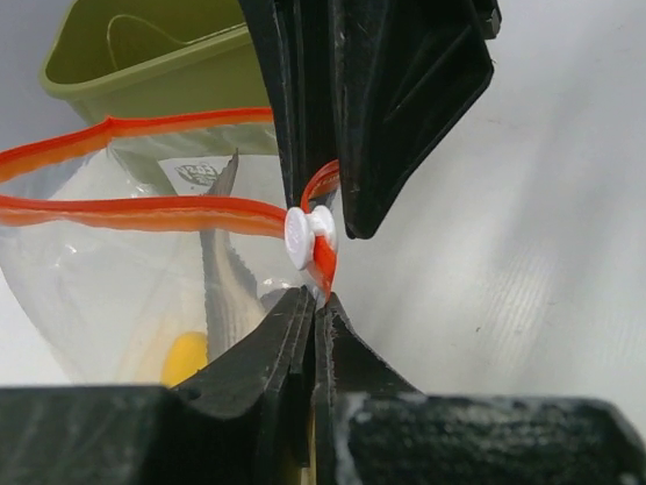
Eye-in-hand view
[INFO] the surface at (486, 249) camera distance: 41 centimeters.
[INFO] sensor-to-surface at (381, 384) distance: 8 centimeters.
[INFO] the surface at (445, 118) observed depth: 18 centimeters.
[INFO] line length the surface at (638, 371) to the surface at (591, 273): 8 centimeters.
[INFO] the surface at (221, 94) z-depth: 46 centimeters.
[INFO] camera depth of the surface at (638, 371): 32 centimeters.
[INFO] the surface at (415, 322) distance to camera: 39 centimeters.
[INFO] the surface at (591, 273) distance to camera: 37 centimeters.
